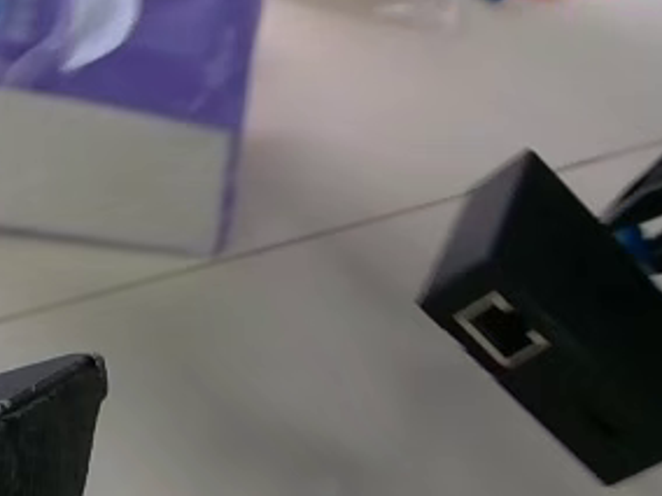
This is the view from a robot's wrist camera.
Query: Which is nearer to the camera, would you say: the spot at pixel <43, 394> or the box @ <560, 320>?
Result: spot at pixel <43, 394>
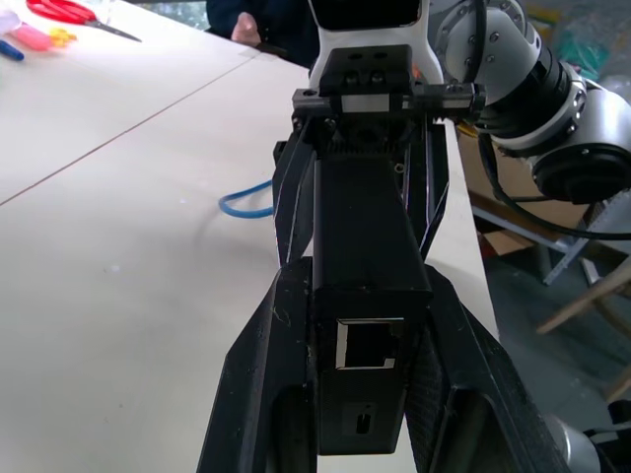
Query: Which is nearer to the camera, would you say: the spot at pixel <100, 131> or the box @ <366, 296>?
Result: box @ <366, 296>
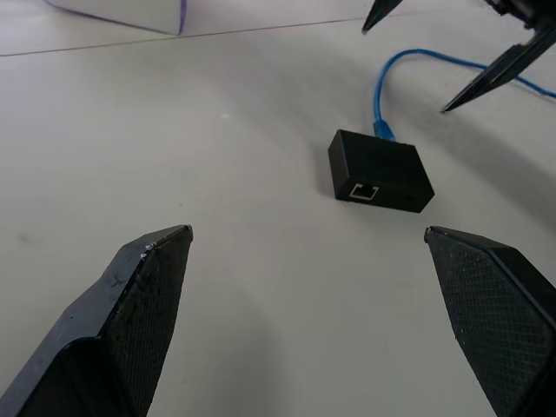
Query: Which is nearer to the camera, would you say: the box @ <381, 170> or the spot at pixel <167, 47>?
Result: box @ <381, 170>
